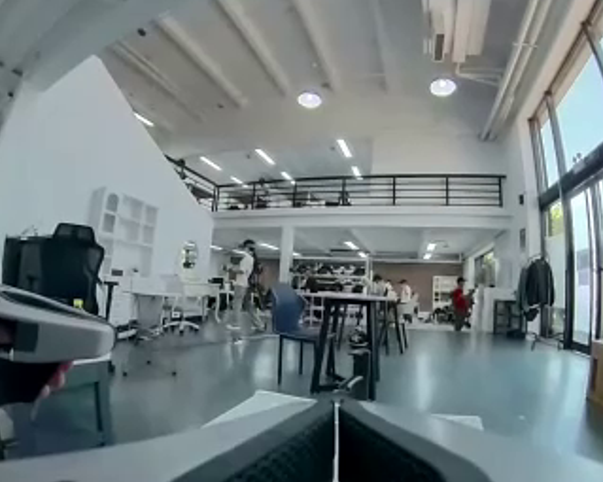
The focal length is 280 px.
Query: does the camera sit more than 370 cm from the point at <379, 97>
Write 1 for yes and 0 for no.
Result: 1
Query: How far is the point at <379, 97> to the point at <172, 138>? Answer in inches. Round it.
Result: It comes to 258 in.
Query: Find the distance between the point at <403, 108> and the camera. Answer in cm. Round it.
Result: Roughly 659 cm from the viewpoint.
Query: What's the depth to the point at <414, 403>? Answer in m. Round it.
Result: 1.75 m.
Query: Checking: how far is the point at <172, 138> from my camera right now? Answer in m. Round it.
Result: I'd estimate 9.00 m.
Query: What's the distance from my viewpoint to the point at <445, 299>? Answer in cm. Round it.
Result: About 625 cm from the camera.
